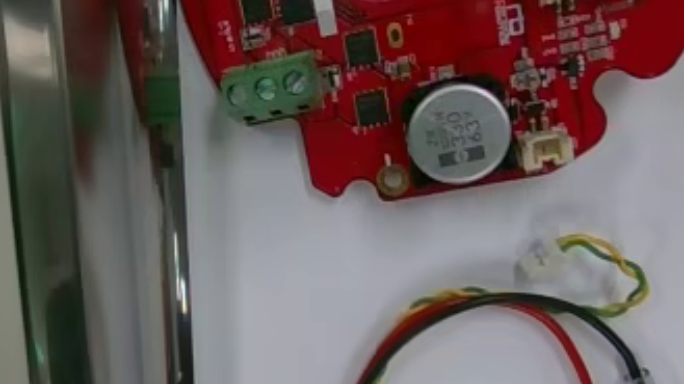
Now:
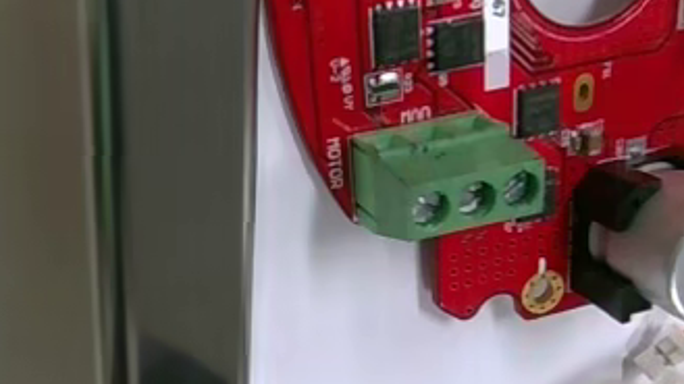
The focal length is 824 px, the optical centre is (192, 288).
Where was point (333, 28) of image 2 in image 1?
moved
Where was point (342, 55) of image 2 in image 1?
moved
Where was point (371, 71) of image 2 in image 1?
moved
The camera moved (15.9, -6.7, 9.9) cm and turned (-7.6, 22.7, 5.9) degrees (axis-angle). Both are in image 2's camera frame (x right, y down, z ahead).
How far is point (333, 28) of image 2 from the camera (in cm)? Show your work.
Match in image 1: it moved, so can't triangulate
Estimated depth ≈ 10.7 cm
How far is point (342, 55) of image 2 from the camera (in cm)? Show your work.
Match in image 1: it moved, so can't triangulate
Estimated depth ≈ 10.9 cm
